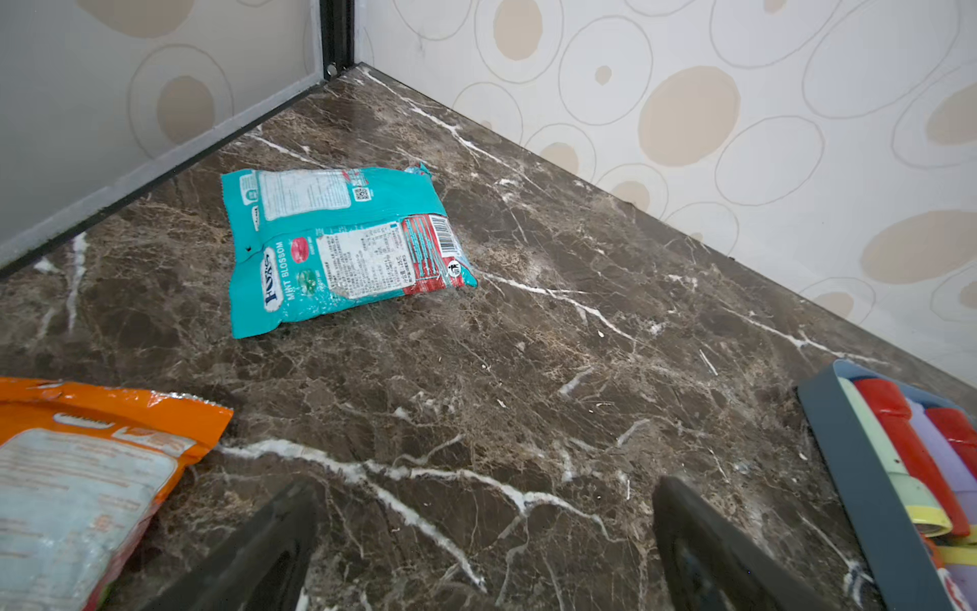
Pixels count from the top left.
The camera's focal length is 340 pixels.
Tell me the width of the teal packet located at [344, 238] in the real world. No need to be exact. Reply in plain English.
Maybe 15 cm.
Of the two, the orange snack packet located at [99, 448] and the teal packet located at [344, 238], which one is farther back? Reply in plain English.
The teal packet is further away.
Please determine how far apart the orange snack packet located at [99, 448] and the teal packet located at [344, 238] are. No need to be exact. Reply in plain English.
About 16 cm, straight-line.
